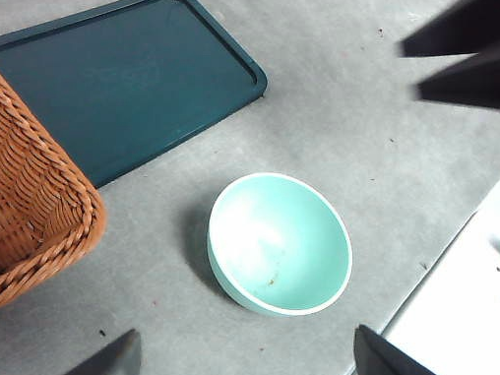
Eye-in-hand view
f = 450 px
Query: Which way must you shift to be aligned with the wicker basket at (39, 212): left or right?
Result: Left
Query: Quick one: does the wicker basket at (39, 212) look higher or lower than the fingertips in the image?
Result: Higher
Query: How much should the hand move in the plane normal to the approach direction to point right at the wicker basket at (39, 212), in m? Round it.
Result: Left by 0.15 m, down by 0.03 m
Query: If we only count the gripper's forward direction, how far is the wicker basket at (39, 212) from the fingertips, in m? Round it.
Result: 0.20 m
